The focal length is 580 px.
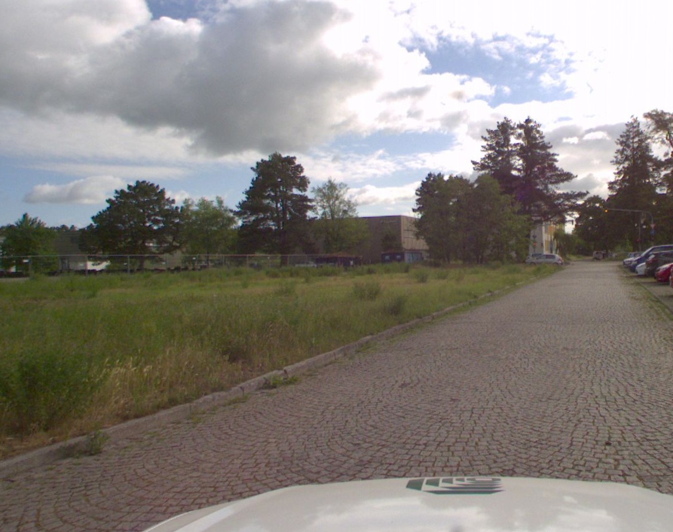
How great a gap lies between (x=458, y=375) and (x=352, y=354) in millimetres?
2947

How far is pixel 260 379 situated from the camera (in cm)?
800

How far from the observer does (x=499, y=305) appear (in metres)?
17.5

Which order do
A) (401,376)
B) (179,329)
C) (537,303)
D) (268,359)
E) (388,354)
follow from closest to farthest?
1. (401,376)
2. (268,359)
3. (388,354)
4. (179,329)
5. (537,303)

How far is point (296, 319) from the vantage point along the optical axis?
430 inches

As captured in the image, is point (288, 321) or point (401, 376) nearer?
point (401, 376)

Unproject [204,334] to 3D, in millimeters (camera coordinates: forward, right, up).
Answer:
(10053, -2027, -1092)

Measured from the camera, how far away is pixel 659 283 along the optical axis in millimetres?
25454

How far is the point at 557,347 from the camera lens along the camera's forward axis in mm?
8752

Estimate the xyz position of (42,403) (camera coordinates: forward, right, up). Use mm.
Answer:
(6062, -2642, -1256)

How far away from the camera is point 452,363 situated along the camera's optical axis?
831 cm

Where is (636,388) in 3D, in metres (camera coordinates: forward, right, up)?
(6.13, 3.45, -1.39)

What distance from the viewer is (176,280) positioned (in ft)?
126

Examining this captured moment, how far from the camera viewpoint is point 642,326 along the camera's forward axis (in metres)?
10.9

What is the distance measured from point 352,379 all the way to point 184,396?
202cm

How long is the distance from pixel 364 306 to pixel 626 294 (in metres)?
11.0

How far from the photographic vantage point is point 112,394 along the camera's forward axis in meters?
6.75

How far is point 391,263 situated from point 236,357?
41.3 m

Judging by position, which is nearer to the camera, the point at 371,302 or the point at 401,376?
the point at 401,376

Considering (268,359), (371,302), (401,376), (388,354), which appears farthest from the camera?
(371,302)

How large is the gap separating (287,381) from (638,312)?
9.50m

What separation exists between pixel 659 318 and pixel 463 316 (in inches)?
187
